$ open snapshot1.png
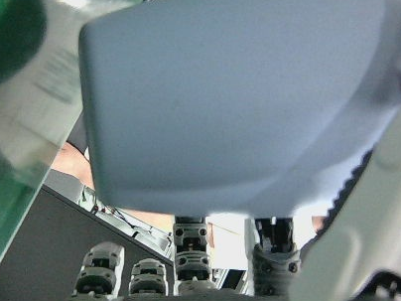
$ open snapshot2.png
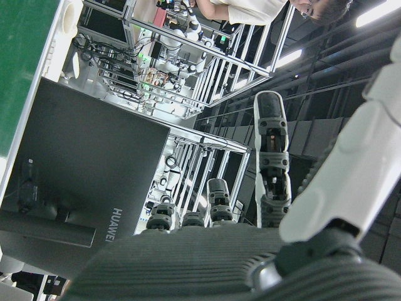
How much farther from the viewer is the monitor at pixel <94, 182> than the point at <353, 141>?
My estimate is 51.7 centimeters.
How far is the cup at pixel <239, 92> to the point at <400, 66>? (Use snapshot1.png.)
I get 3.6 centimeters.
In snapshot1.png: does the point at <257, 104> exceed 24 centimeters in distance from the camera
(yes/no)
no
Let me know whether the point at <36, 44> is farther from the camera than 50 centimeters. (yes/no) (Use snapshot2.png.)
no
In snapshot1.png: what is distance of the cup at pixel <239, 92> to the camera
About 10.6 centimeters.
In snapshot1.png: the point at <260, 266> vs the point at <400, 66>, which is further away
That would be the point at <260, 266>.
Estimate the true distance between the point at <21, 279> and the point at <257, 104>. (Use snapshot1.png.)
Best guess: 49.0 centimeters.
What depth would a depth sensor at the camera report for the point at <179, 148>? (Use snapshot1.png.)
11.1 centimeters or so.
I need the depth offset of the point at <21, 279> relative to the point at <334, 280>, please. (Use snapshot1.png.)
Looks like 43.8 centimeters.
